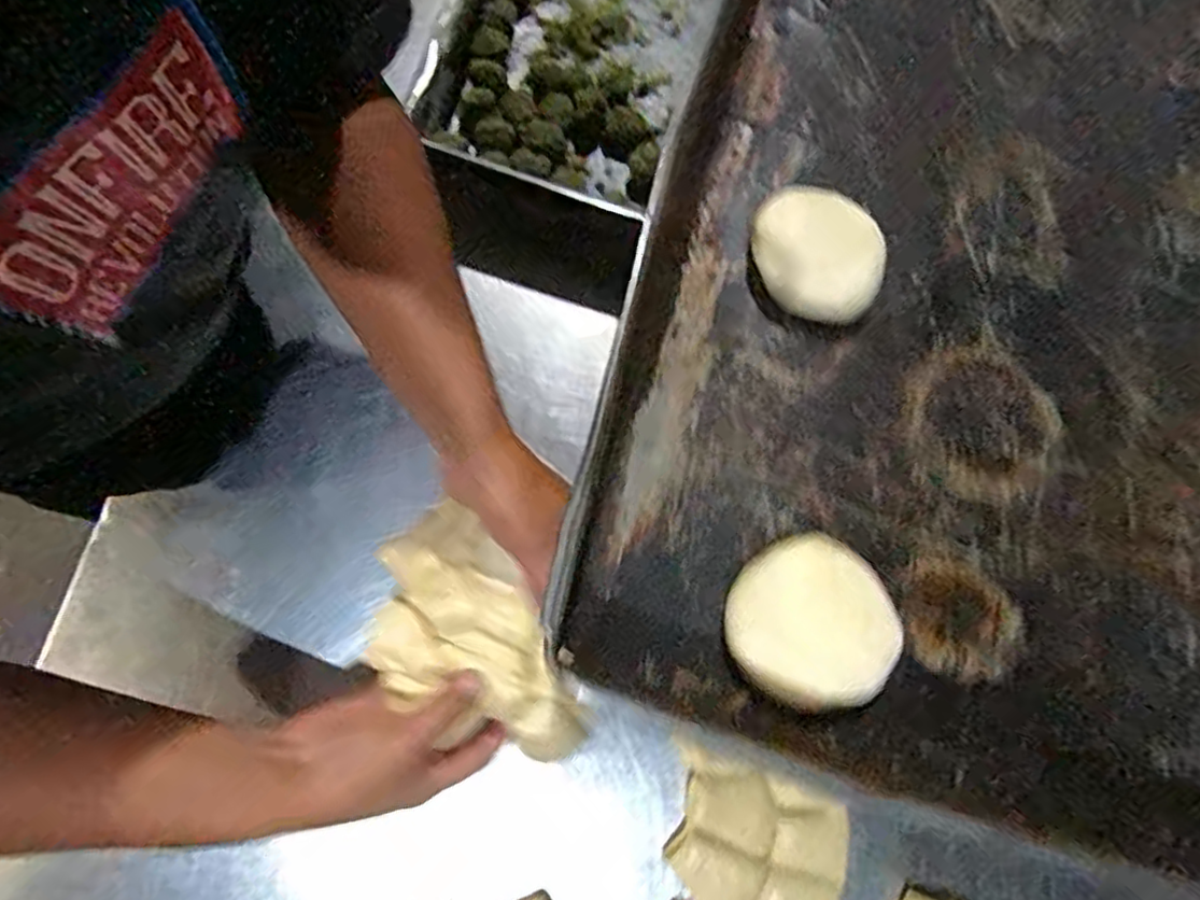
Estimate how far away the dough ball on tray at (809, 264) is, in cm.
35.2
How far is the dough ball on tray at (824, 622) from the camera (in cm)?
30.2
